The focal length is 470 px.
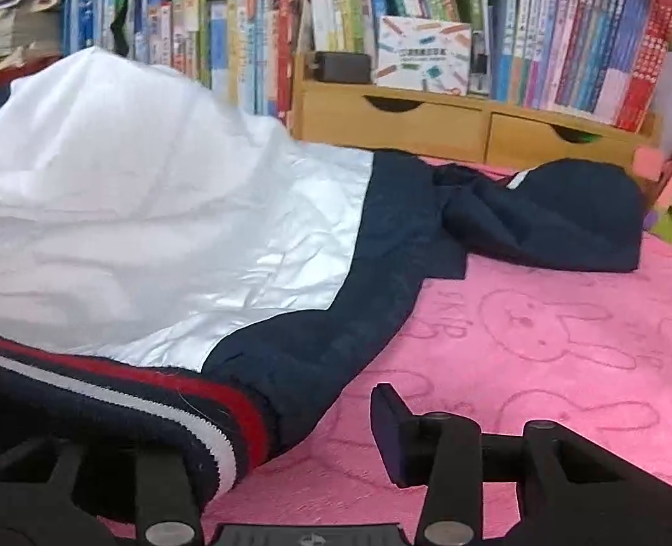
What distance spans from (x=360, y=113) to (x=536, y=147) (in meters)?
0.231

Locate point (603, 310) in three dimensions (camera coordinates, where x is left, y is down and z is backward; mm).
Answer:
(-195, 26, -307)

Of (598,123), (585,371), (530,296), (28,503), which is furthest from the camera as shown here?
(598,123)

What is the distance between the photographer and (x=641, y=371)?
247mm

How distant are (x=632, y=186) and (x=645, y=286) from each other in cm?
14.8

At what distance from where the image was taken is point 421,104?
56.9cm

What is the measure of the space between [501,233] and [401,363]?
152 mm

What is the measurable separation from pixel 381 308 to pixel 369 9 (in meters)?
0.508

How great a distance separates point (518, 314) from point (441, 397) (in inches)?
4.09

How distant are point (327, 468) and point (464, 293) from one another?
0.172 m

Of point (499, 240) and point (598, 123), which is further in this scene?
point (598, 123)

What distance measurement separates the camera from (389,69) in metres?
0.567

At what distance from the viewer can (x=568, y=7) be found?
0.503 meters

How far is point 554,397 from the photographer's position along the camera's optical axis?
0.227m

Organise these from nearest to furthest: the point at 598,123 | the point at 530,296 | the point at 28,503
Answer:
the point at 28,503, the point at 530,296, the point at 598,123

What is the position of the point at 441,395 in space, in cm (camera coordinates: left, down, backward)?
(-5.3, 6.0, -22.7)

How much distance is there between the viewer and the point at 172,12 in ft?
1.919

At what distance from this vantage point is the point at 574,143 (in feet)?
1.798

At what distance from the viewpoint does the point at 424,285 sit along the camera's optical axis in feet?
1.050

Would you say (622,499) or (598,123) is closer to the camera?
(622,499)

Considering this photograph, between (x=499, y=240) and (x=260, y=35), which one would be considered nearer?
(x=499, y=240)

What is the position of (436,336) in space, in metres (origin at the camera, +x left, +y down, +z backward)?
(-0.058, 0.037, -0.270)

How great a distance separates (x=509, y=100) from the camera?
56.8 cm
